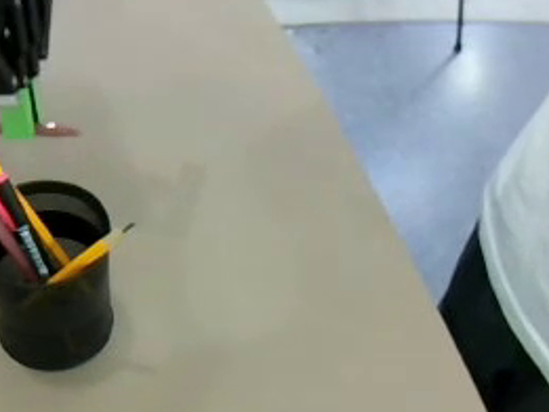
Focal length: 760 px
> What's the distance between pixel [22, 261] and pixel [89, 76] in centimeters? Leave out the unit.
28.5
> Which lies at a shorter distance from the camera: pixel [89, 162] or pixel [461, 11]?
pixel [89, 162]
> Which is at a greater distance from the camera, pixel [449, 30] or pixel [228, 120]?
pixel [449, 30]
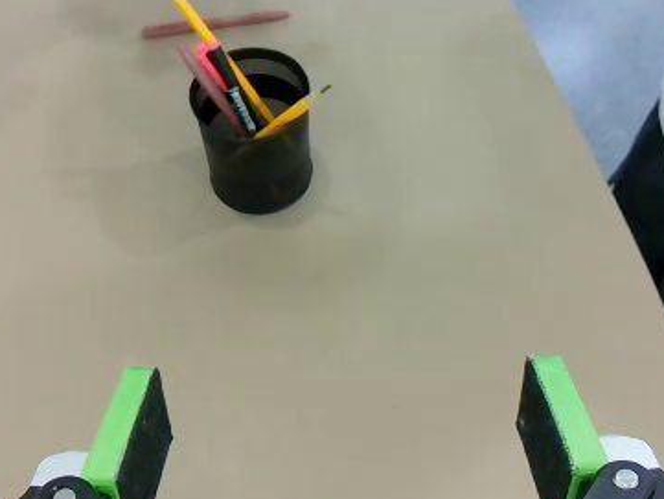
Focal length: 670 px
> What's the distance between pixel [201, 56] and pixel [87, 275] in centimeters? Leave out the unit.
18.6
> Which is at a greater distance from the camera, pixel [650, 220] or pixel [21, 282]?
pixel [650, 220]
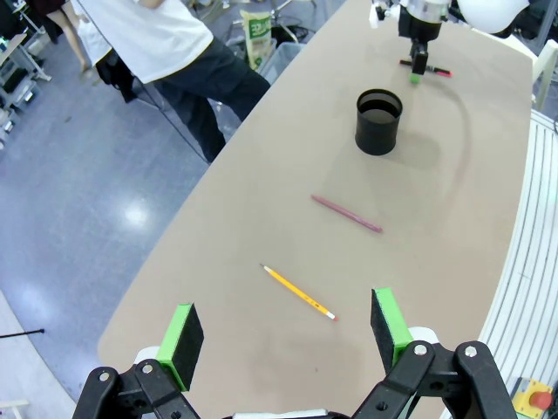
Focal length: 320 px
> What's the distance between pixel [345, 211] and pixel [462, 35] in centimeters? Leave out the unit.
66.0
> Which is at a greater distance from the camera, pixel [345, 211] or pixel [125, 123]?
pixel [125, 123]
